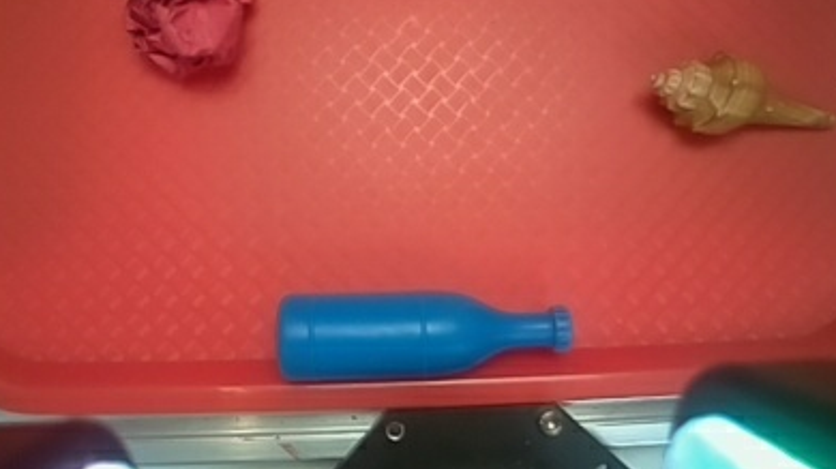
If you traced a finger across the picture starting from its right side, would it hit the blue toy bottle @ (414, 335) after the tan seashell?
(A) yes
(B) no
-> (A)
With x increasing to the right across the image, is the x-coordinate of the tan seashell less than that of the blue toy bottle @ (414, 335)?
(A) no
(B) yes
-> (A)
